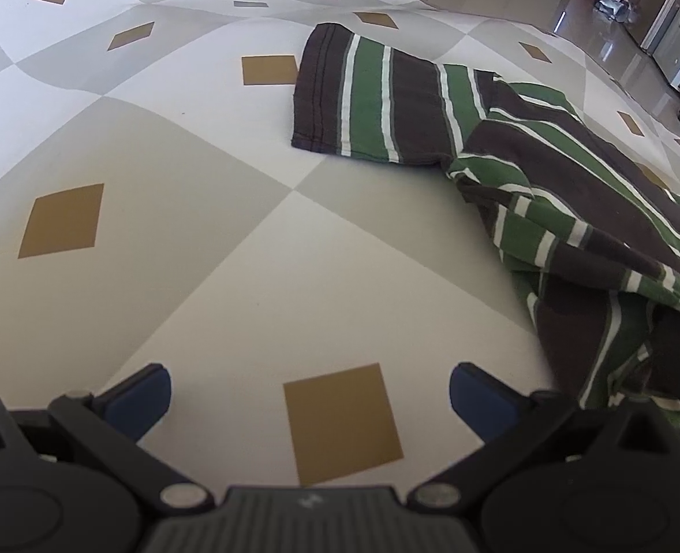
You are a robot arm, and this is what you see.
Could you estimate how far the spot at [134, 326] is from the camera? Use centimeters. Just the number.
16.8
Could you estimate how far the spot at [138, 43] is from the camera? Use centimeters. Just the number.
31.5
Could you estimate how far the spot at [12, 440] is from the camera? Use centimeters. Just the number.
6.2
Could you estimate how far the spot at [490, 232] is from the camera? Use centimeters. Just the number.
22.9
